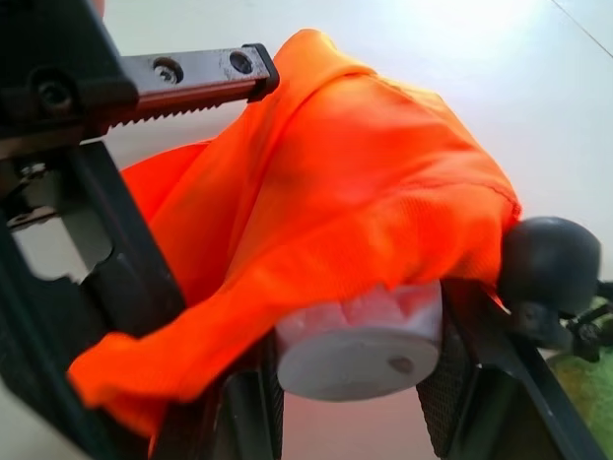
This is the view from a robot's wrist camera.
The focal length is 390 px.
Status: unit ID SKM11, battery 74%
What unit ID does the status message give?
SKM11

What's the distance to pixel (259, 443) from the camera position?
0.067 meters

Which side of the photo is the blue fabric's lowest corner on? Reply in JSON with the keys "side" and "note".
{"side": "left", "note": "The fabric is bright orange, not blue."}

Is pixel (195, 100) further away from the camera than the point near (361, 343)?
Yes

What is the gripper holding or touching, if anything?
A whitish rounded object and orange cloth

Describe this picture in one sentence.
A black gripper is seen close up with bright orange fabric draped over a whitish rounded object between its jaws, above a pale surface, with a bit of something green at the lower right.

